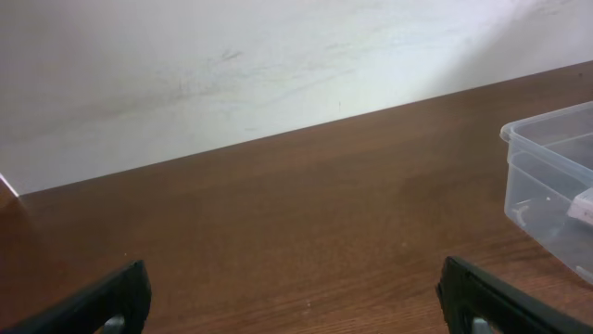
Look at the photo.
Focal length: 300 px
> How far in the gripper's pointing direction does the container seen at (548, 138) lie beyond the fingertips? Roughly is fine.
20 centimeters
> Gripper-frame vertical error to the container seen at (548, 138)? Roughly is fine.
down 3 centimeters
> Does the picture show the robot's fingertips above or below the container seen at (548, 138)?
below
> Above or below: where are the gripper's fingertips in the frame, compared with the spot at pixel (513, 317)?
above
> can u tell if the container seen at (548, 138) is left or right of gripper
right
